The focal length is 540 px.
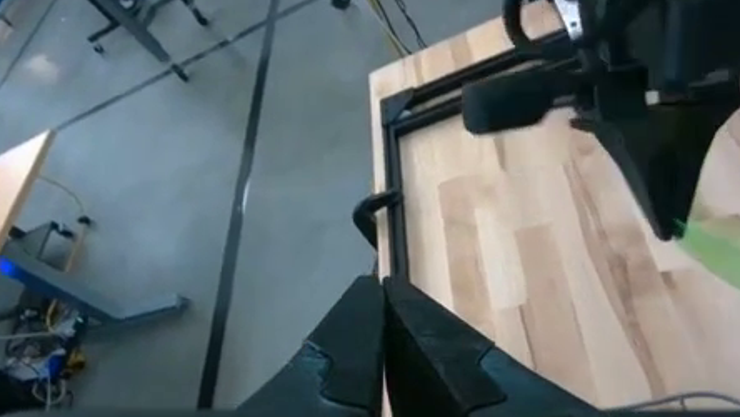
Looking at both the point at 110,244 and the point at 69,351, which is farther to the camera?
the point at 110,244

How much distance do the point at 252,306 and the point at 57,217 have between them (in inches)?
64.77

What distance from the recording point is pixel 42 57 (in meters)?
4.671

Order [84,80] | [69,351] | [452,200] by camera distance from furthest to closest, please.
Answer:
[84,80] > [69,351] > [452,200]

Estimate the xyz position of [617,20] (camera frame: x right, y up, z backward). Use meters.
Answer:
(0.115, 0.088, -0.258)

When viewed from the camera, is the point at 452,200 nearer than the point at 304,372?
No

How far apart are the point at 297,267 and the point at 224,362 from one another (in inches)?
16.44

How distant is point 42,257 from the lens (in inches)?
105.04

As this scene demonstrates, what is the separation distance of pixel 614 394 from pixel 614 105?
1.185 ft

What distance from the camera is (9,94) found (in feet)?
14.758

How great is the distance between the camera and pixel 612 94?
267 millimetres

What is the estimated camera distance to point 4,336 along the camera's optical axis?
2481 mm

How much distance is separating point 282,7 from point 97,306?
1.961m

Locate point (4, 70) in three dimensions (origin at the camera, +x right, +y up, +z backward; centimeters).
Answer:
(-350.2, 131.6, -488.8)

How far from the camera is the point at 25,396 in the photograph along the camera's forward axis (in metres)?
2.090

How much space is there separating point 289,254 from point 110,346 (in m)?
0.883

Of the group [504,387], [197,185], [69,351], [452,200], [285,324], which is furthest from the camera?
[197,185]

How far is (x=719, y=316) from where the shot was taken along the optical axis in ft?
1.716

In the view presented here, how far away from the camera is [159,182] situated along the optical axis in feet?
8.843

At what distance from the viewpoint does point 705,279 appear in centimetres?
54.6

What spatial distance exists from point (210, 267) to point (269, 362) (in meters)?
0.568

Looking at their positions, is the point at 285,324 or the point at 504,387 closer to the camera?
the point at 504,387

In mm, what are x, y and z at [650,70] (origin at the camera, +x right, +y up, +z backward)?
(122, 60, -243)
